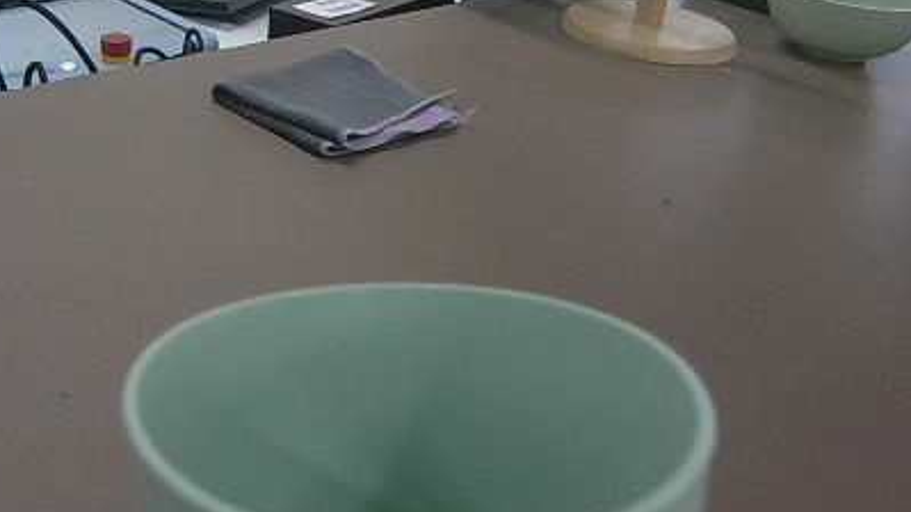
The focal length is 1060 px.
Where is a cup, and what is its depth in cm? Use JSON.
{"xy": [418, 478], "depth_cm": 17.5}
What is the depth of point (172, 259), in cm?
51.3
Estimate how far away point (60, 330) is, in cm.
45.1
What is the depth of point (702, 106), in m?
0.776
